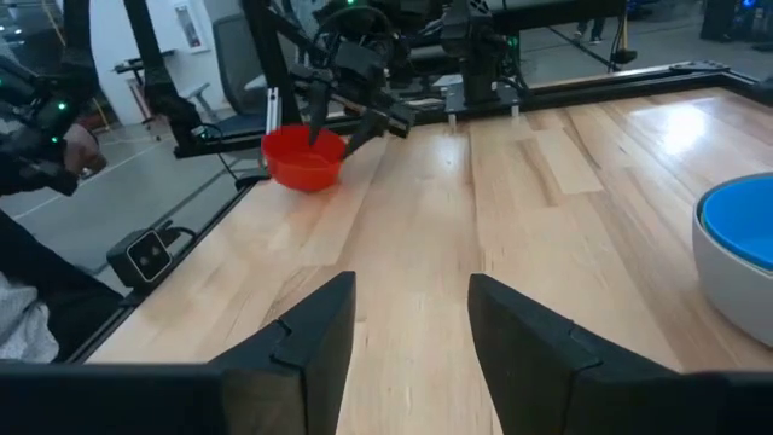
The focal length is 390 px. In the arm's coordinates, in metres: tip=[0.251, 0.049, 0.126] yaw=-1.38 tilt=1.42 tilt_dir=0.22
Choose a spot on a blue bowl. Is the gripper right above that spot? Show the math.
Blue bowl: at (748, 218)
Going straight down, the gripper lands: below the image
Gap right in the image ≈ 0.231 m
Gap up in the image ≈ 0.155 m
Image right, in the arm's axes = (cos(yaw), sin(yaw)) = (cos(-1.38), sin(-1.38)) = (0.190, -0.982)
Image up, in the arm's axes = (-sin(yaw), cos(yaw)) = (0.982, 0.190)
Move = gap right * image right + gap up * image up = 0.231 * (0.190, -0.982) + 0.155 * (0.982, 0.190) = (0.196, -0.197) m
Goal = tip + move = (0.251, 0.049) + (0.196, -0.197) = (0.447, -0.148) m
Distance to move = sqrt(0.196^2 + (-0.197)^2) = 0.278 m
Lined up (within 0.02 m)? 0.278 >= 0.02, so no
